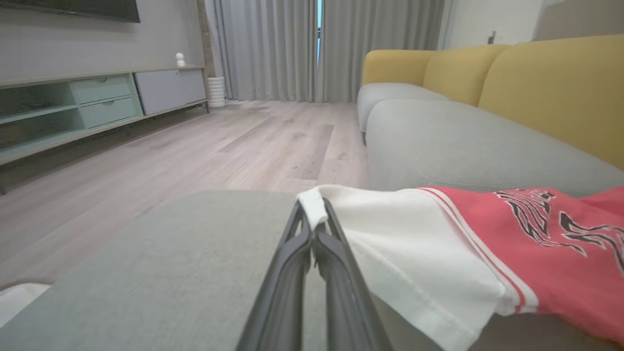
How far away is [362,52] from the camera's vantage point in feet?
10.070

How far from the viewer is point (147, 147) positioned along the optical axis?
164.1cm

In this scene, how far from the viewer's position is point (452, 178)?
50.0 centimetres

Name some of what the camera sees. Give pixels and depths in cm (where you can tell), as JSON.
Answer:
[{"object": "low cabinet", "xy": [73, 107], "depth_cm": 131.2}, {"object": "white sleeve", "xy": [414, 243]}]

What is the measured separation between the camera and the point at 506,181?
1.583ft

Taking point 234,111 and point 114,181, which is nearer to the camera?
point 114,181

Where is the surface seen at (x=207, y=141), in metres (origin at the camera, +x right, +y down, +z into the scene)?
(-0.773, -0.335, 1.751)

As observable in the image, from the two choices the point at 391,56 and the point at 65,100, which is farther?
the point at 391,56

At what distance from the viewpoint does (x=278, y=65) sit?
3256 millimetres

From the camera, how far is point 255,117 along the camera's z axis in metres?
2.473

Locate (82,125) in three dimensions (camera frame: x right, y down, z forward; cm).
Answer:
(-139.6, -37.4, 138.6)

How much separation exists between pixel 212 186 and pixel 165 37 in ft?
7.099

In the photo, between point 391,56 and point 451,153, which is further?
point 391,56

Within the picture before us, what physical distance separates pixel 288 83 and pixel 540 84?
115.76 inches

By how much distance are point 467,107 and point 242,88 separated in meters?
3.073

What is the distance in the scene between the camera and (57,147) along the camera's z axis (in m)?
1.631

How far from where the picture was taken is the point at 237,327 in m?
0.177

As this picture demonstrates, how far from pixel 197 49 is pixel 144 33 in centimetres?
76.1
